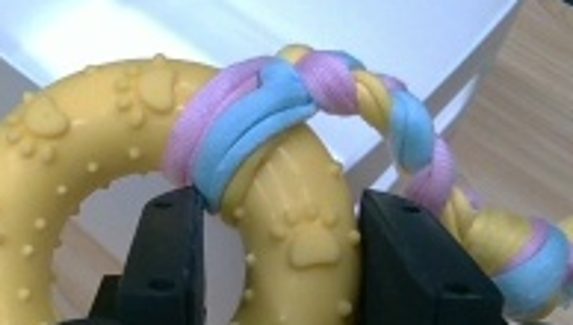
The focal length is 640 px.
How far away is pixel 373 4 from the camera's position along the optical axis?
1.117 ft

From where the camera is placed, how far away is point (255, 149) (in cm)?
10.0

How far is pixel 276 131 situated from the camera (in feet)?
0.329

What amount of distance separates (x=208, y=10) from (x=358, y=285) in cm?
33.4

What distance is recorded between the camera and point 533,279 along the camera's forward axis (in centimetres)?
10.5

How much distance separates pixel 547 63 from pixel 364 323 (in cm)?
35.2

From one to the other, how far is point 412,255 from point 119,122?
0.053m

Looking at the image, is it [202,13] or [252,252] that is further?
[202,13]

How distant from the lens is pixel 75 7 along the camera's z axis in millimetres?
400

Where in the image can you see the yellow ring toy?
[48,252]

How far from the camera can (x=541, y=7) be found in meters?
0.432

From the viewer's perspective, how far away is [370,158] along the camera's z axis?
0.199 m

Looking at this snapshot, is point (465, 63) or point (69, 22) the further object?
point (69, 22)

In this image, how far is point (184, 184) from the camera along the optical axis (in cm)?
10.7

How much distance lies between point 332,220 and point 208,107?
0.086 feet

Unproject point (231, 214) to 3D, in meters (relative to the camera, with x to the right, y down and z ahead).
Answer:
(-0.009, 0.008, 0.102)

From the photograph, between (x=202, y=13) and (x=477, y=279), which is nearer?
(x=477, y=279)

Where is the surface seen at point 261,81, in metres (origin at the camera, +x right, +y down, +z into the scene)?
(-0.004, -0.013, 0.102)
